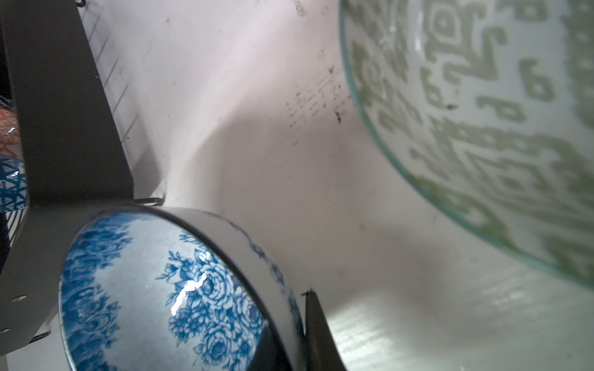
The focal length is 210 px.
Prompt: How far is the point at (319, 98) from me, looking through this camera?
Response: Close to 11.3 centimetres.

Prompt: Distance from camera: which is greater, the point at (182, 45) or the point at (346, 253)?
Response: The point at (182, 45), I'd say.

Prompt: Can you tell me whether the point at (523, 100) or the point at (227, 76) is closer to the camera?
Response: Looks like the point at (523, 100).

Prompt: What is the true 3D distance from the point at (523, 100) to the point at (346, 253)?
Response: Somewhere around 8.8 centimetres.

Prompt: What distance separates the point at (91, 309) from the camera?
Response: Maybe 10.1 centimetres.

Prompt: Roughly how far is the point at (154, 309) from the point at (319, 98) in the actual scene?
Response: Roughly 14.5 centimetres in a straight line.

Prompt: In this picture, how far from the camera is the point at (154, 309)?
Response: It's roughly 11.8 centimetres from the lens.

